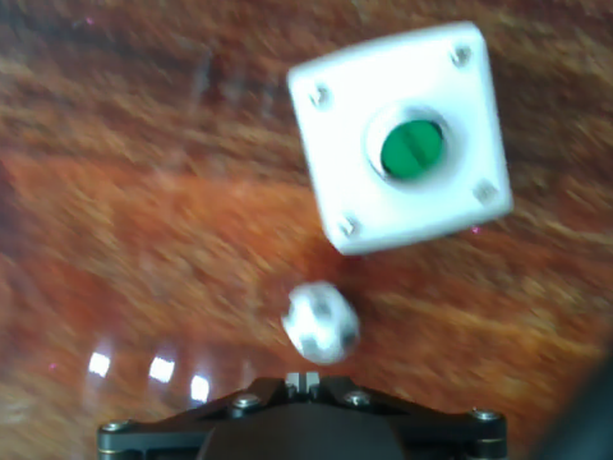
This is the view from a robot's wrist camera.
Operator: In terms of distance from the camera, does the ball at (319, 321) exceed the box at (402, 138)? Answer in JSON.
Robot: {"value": true}
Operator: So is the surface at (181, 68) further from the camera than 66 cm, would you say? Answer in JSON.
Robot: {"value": false}
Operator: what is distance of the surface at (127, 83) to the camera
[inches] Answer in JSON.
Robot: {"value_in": 10.7}
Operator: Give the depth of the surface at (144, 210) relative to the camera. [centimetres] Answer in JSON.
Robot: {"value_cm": 28.9}
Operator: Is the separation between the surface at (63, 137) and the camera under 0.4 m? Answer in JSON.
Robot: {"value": true}
